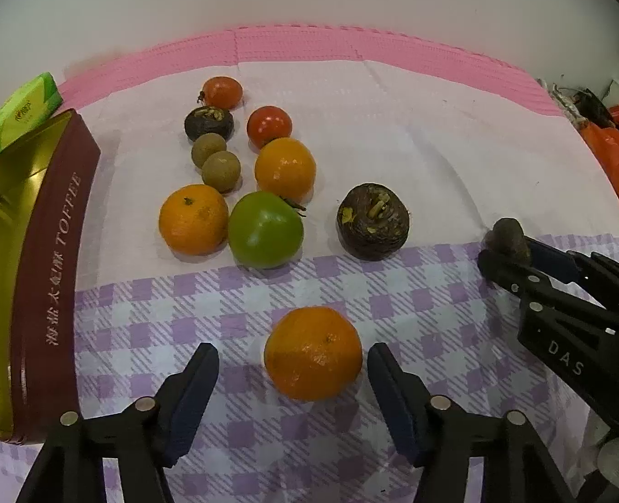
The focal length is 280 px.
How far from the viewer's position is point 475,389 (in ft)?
0.407

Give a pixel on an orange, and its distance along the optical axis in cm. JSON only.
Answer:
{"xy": [313, 353], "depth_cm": 9.9}

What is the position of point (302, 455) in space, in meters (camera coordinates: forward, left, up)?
(0.105, 0.002, -0.093)

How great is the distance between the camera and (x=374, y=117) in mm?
218

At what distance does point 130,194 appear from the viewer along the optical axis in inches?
6.43

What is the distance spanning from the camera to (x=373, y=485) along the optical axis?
99 millimetres

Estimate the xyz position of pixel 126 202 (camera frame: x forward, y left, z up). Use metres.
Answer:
(0.160, 0.124, 0.036)

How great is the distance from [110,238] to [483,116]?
0.382 metres

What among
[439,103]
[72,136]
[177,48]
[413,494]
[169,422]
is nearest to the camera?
[169,422]

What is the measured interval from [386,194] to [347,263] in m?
0.043

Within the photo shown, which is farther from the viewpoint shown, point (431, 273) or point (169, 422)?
point (431, 273)

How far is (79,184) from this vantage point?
145mm

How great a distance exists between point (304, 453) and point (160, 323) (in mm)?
96

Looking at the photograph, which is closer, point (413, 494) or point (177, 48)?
point (413, 494)

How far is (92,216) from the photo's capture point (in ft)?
0.503

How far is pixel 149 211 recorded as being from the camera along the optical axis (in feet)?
0.518

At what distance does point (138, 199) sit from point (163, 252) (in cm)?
5.0

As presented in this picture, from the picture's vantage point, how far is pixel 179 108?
0.690ft
